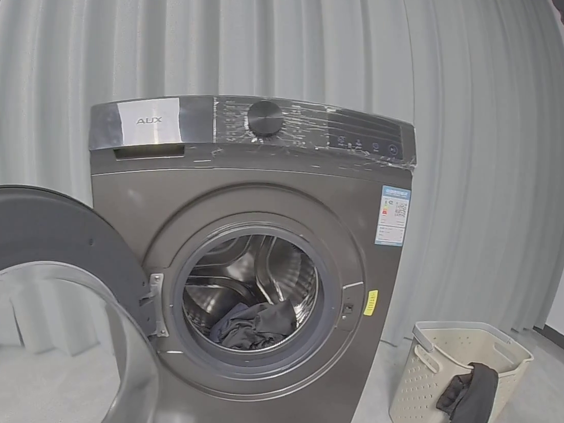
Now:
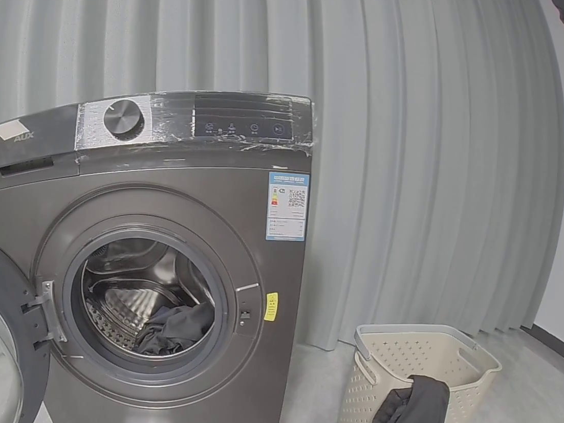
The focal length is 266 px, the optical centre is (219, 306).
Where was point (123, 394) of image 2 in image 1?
[217, 388]
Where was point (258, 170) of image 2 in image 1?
[375, 183]
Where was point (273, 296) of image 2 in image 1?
[374, 293]
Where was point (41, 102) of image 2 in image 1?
[98, 93]
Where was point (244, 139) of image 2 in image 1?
[369, 155]
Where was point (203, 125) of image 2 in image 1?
[336, 137]
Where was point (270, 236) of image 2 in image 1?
[378, 241]
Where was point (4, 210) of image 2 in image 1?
[115, 196]
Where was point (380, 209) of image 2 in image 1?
[419, 216]
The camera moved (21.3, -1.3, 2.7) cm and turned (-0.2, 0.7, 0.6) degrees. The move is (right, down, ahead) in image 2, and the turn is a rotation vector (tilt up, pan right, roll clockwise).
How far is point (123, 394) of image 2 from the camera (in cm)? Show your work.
In image 1: (217, 388)
Lens distortion: too large to triangulate
Estimated depth ≈ 56.8 cm
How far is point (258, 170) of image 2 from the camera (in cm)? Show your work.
In image 1: (375, 183)
Lens distortion: too large to triangulate
Estimated depth ≈ 38.8 cm
